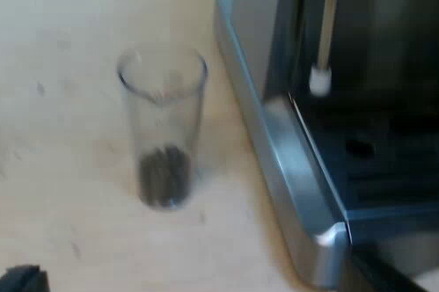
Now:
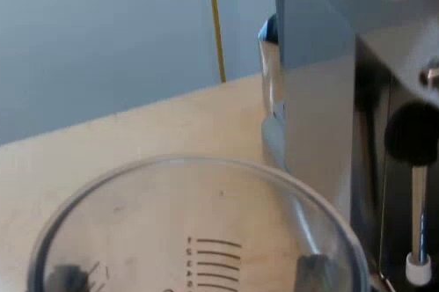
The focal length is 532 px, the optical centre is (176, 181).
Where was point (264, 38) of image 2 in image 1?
out of view
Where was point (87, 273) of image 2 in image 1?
moved
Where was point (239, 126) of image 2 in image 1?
[196, 1]
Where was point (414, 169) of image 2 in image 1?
out of view
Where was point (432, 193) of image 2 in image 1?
[344, 11]
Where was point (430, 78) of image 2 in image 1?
out of view
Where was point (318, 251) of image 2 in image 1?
moved
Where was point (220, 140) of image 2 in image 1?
[176, 9]
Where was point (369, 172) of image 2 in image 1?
out of view
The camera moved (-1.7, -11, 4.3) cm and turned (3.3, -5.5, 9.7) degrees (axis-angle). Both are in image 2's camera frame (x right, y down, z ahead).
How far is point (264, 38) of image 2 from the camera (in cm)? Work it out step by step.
Match in image 1: out of view, so can't triangulate
Depth ~ 47.4 cm
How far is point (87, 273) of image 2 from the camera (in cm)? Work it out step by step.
Match in image 1: it moved, so can't triangulate
Depth ~ 10.9 cm
